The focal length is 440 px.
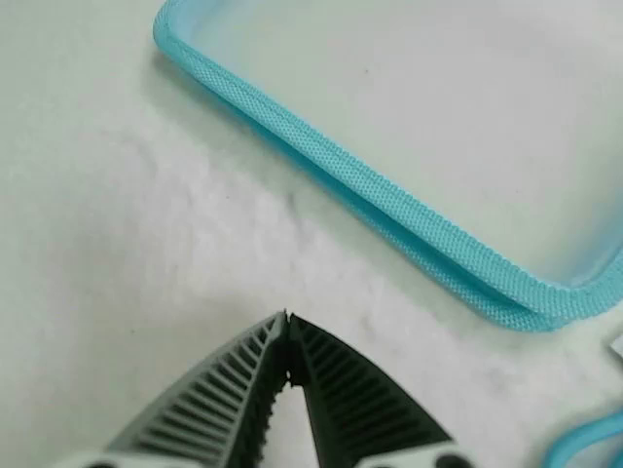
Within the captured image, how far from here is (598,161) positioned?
167 mm

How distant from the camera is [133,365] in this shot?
0.16 meters

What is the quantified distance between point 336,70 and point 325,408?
0.15 metres

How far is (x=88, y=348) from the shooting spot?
0.536ft

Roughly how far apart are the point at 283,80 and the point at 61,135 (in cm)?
10.4

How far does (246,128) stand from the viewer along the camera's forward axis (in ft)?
0.62

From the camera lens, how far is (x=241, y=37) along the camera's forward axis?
0.685ft

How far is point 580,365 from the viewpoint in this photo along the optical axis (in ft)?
0.47

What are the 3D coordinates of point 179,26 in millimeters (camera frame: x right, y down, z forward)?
(-61, -96, 204)

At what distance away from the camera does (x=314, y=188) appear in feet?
0.58

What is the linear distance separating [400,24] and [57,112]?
0.535 ft

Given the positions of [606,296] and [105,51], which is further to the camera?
[105,51]

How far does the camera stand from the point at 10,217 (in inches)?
7.39

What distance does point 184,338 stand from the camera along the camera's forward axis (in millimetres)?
161

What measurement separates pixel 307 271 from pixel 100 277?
0.08 meters

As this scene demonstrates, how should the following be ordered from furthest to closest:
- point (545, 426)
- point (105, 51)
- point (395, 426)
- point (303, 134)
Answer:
1. point (105, 51)
2. point (303, 134)
3. point (545, 426)
4. point (395, 426)

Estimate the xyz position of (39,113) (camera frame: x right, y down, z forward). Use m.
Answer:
(-0.128, -0.057, 0.207)

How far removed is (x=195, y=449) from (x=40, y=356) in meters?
0.12

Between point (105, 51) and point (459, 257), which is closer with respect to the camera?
point (459, 257)

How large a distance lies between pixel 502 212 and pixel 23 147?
208 millimetres

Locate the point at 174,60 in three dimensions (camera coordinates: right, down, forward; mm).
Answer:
(-61, -76, 193)

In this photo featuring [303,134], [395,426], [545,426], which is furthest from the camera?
[303,134]
